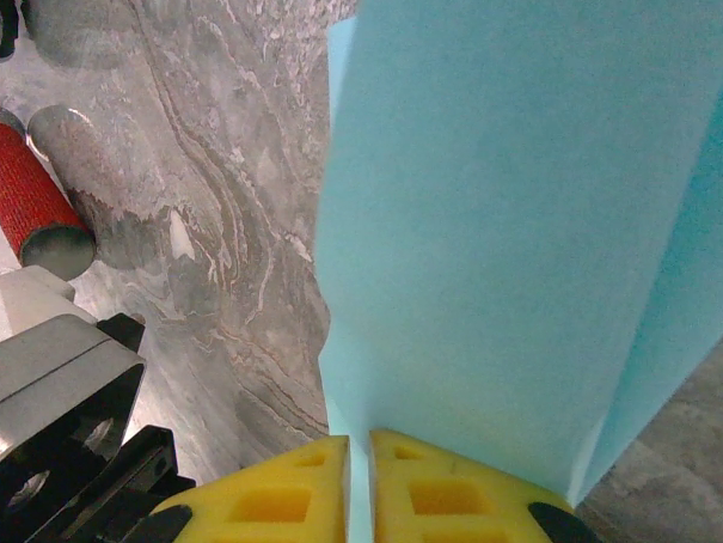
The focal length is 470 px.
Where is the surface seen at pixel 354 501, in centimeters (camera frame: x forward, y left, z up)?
(10.4, 0.2, -5.2)

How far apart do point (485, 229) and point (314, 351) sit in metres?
0.06

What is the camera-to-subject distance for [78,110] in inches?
9.63

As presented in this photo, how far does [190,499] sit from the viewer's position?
0.214 ft

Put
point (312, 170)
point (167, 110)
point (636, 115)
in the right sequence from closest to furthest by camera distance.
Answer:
point (636, 115), point (312, 170), point (167, 110)

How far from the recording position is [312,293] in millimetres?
107

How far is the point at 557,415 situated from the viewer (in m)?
0.07

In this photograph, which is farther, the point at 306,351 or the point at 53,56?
the point at 53,56

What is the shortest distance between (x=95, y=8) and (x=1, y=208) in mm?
158

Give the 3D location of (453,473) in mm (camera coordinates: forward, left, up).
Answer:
(72, -14, -31)

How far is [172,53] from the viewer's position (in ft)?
0.46

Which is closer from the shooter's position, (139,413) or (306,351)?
(306,351)

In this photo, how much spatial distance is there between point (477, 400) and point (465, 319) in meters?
0.01

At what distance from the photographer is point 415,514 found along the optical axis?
0.197 feet

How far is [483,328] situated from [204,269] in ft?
0.35

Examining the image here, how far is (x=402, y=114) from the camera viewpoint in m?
0.07

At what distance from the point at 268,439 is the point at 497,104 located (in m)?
0.12

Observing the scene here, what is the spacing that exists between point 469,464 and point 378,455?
0.054ft

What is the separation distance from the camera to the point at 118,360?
0.345 ft

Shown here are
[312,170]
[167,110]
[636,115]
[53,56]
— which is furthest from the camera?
[53,56]

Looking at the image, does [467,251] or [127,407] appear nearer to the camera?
[467,251]

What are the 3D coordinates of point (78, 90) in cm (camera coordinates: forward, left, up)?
(23.6, 14.5, 9.3)

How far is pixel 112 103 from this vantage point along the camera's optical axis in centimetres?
19.4
